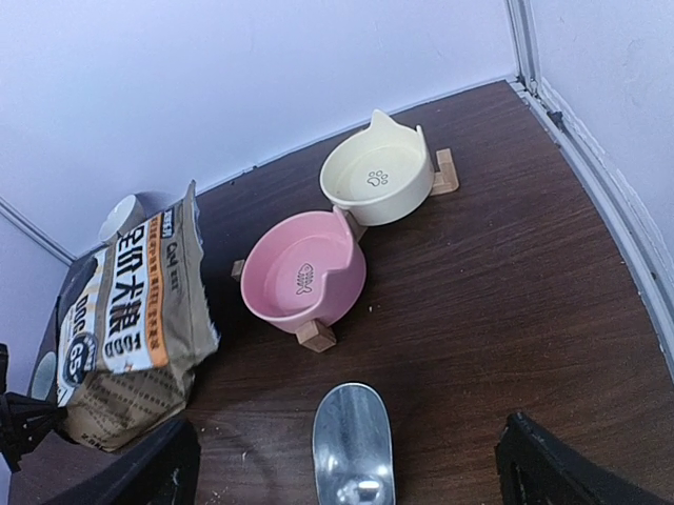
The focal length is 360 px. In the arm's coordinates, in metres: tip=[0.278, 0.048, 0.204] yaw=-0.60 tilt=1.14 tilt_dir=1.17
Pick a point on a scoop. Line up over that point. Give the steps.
Scoop: pixel (352, 430)
Going straight down, the gripper lands at: (451, 468)
Error right in the image ≈ -0.057 m
Error up in the image ≈ 0.032 m
Image right, in the arm's axes = (cos(yaw), sin(yaw)) = (cos(-0.60), sin(-0.60)) = (0.825, -0.565)
Image up, in the arm's axes = (-sin(yaw), cos(yaw)) = (0.565, 0.825)
Move = error right × image right + error up × image up = -0.057 × (0.825, -0.565) + 0.032 × (0.565, 0.825) = (-0.029, 0.059) m
New position = tip + move = (0.278, 0.048) + (-0.029, 0.059) = (0.249, 0.107) m
Length of the move = √((-0.029)² + 0.059²) = 0.066 m
Lined up before moving (within 0.02 m)? 0.066 ≥ 0.02, so no
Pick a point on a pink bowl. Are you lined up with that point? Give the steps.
Pink bowl: pixel (302, 276)
Going straight down, the gripper lands at: (451, 468)
Error right in the image ≈ -0.120 m
Error up in the image ≈ 0.200 m
Image right, in the arm's axes = (cos(yaw), sin(yaw)) = (cos(-0.60), sin(-0.60)) = (0.825, -0.565)
Image up, in the arm's axes = (-sin(yaw), cos(yaw)) = (0.565, 0.825)
Move = error right × image right + error up × image up = -0.120 × (0.825, -0.565) + 0.200 × (0.565, 0.825) = (0.014, 0.233) m
New position = tip + move = (0.278, 0.048) + (0.014, 0.233) = (0.292, 0.281) m
Length of the move = √(0.014² + 0.233²) = 0.233 m
Lined up (within 0.02 m)? 0.233 ≥ 0.02, so no
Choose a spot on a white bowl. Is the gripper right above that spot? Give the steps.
White bowl: pixel (377, 176)
Going straight down, the gripper lands at: (451, 468)
Error right in the image ≈ -0.026 m
Error up in the image ≈ 0.313 m
Image right, in the arm's axes = (cos(yaw), sin(yaw)) = (cos(-0.60), sin(-0.60)) = (0.825, -0.565)
Image up, in the arm's axes = (-sin(yaw), cos(yaw)) = (0.565, 0.825)
Move = error right × image right + error up × image up = -0.026 × (0.825, -0.565) + 0.313 × (0.565, 0.825) = (0.155, 0.273) m
New position = tip + move = (0.278, 0.048) + (0.155, 0.273) = (0.433, 0.321) m
Length of the move = √(0.155² + 0.273²) = 0.314 m
Lined up (within 0.02 m)? 0.314 ≥ 0.02, so no
